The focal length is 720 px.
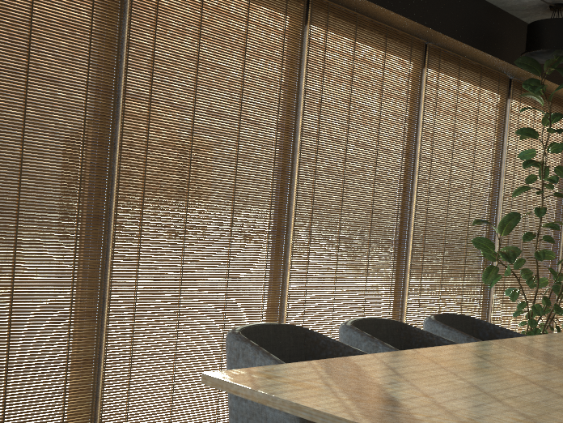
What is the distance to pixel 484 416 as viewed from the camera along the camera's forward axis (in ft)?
7.32

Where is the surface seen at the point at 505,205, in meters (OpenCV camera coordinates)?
(2.19, -0.06, 7.18)

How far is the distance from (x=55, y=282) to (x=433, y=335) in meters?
2.27

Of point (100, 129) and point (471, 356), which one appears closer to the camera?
point (471, 356)

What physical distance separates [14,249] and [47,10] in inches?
47.9

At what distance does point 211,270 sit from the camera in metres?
4.48

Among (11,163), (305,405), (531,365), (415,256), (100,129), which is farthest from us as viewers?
(415,256)

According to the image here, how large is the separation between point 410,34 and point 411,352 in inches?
129

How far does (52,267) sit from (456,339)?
8.42 feet

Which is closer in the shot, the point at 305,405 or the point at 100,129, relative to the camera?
the point at 305,405

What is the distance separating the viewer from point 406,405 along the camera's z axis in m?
2.28

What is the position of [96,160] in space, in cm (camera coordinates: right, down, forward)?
(-103, -29, 395)

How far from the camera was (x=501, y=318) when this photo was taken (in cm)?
726

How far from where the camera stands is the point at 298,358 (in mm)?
3867

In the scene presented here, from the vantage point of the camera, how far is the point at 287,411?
2.20 meters

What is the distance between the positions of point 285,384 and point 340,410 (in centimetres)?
33

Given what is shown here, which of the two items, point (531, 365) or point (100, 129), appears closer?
point (531, 365)

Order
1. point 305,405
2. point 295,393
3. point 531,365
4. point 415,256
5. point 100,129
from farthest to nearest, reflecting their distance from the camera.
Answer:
point 415,256 → point 100,129 → point 531,365 → point 295,393 → point 305,405

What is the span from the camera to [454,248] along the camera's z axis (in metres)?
6.54

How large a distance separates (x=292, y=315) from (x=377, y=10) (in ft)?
7.47

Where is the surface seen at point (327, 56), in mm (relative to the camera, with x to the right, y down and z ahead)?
(321, -1099, 5176)

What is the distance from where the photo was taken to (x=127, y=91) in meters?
3.98

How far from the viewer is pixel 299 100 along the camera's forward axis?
5027mm
